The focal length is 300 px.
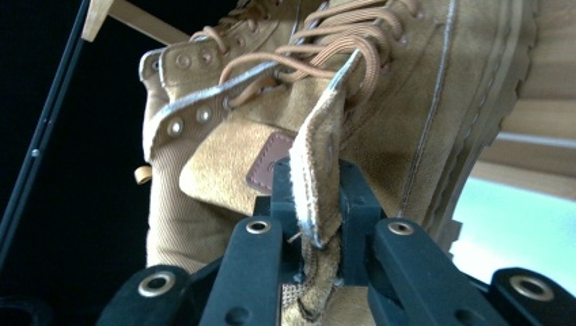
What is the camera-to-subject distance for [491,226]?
0.322 m

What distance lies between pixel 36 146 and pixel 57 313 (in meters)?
0.639

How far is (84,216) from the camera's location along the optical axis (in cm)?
107.7

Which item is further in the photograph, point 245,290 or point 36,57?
point 36,57

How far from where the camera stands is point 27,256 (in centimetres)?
101.3

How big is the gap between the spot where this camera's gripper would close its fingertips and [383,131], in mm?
37

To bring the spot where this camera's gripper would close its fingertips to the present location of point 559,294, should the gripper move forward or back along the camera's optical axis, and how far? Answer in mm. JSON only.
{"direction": "back", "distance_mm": 59}

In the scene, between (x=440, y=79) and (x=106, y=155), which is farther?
(x=106, y=155)

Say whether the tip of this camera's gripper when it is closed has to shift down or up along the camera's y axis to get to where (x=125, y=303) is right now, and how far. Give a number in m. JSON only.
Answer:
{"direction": "down", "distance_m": 0.018}

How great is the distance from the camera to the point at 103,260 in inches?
45.35

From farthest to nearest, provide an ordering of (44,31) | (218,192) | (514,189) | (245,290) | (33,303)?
1. (33,303)
2. (44,31)
3. (514,189)
4. (218,192)
5. (245,290)

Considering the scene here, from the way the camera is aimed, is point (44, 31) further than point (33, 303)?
No

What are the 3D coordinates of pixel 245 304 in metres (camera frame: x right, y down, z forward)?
(-0.007, 0.024, 0.050)

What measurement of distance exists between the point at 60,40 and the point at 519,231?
4.027ft

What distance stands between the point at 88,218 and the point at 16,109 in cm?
42.3

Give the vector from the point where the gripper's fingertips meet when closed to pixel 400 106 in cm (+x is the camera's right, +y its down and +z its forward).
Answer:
(3.7, -2.9, 0.7)

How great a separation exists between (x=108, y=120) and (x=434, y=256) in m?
1.197

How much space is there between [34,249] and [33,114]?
0.466 m

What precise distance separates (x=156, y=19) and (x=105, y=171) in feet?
3.010

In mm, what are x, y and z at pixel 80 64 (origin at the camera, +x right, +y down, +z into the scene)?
(-681, -324, 965)

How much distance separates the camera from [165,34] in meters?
0.352

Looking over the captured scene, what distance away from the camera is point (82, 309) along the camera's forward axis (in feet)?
3.766

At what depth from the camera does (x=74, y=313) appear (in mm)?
1135

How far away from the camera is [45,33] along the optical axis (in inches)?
35.44

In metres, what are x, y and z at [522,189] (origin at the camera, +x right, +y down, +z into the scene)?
(0.247, 0.028, 0.308)

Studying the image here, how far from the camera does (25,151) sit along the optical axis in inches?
37.33

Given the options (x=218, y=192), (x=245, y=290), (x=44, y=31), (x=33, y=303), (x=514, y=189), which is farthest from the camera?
(x=33, y=303)
